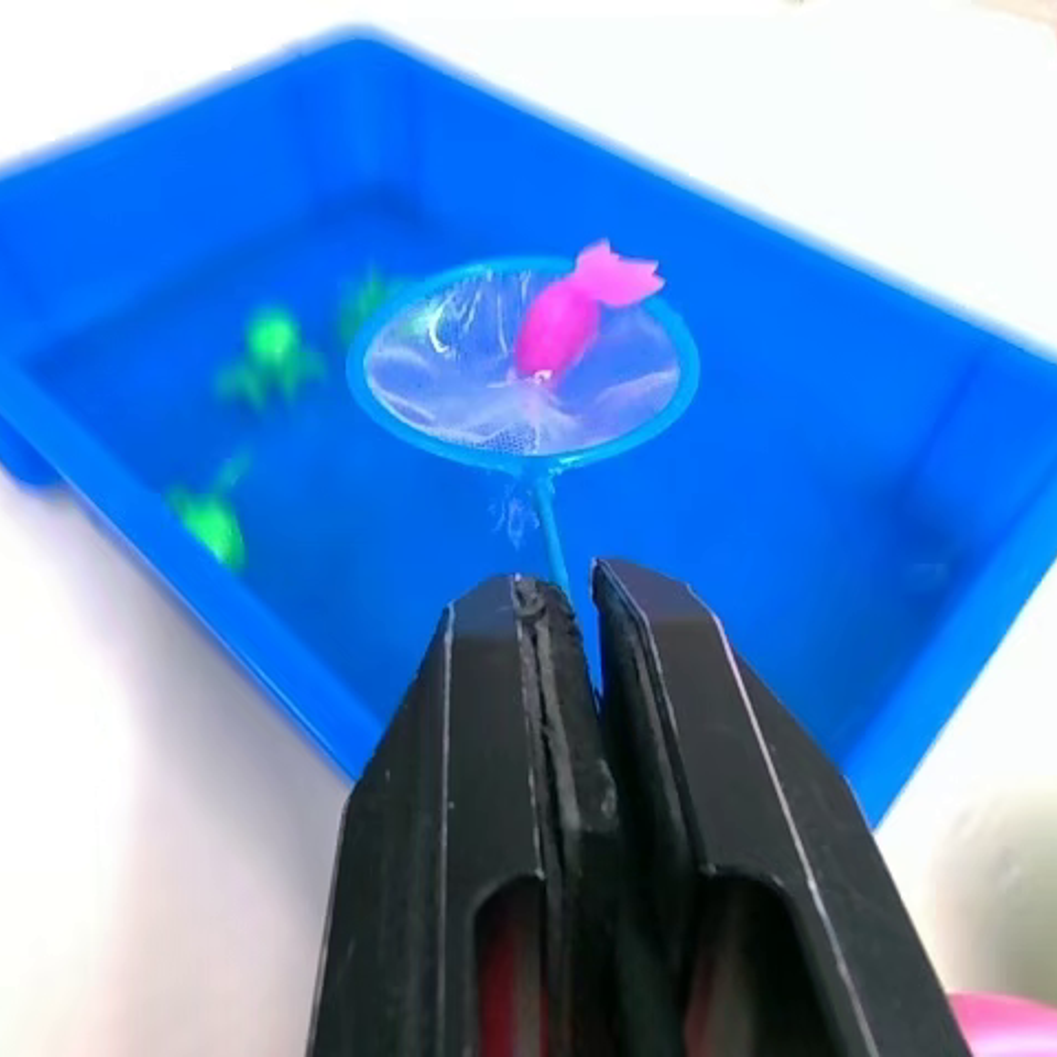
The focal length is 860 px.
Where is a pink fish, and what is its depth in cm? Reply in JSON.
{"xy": [560, 324], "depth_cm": 20.0}
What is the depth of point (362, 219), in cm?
33.6
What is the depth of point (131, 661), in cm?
23.1
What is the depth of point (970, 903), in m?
0.200
